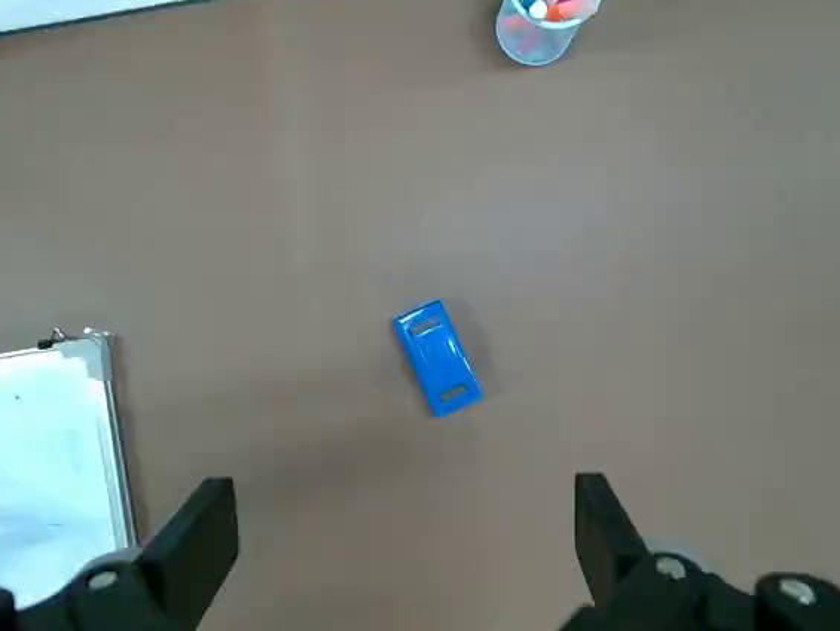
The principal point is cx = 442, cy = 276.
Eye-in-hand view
In the camera's frame, with x forward, y right, z down, what is the (x, y, z) position of the blue eraser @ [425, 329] in centimetres?
=> (56.5, -1.6, 5.2)
